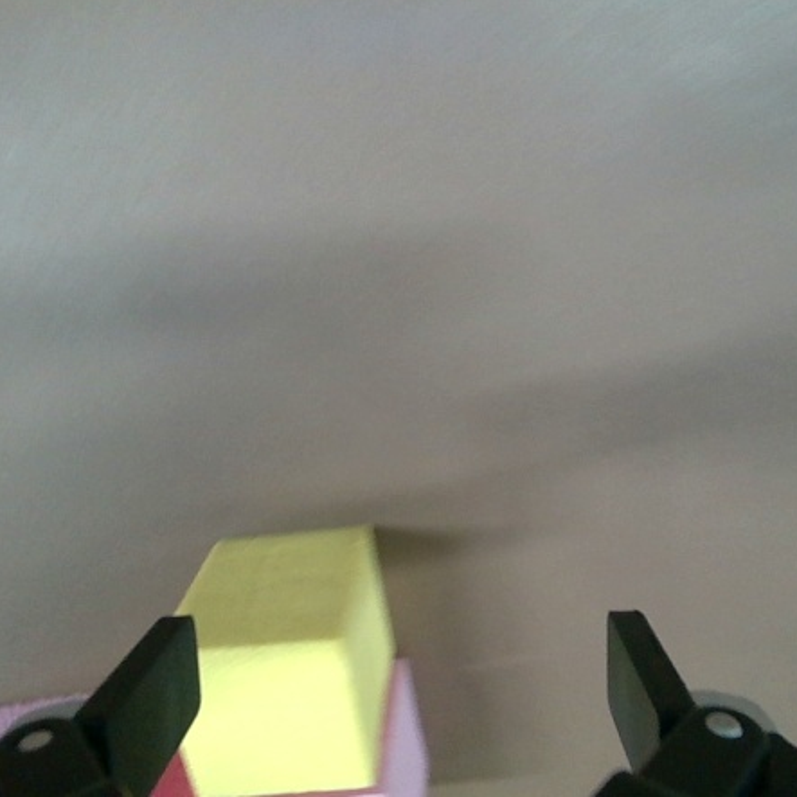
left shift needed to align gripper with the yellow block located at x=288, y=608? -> yes
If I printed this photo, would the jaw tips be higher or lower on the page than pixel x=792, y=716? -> higher
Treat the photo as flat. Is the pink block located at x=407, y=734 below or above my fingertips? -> below
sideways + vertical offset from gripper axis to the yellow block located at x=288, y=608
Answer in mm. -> left 39 mm; down 22 mm
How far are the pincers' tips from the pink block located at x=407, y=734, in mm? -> roughly 138 mm
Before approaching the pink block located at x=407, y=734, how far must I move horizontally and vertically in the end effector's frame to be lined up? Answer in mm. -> left 5 mm; down 97 mm
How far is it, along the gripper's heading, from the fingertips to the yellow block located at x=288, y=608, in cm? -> roughly 5.2 cm
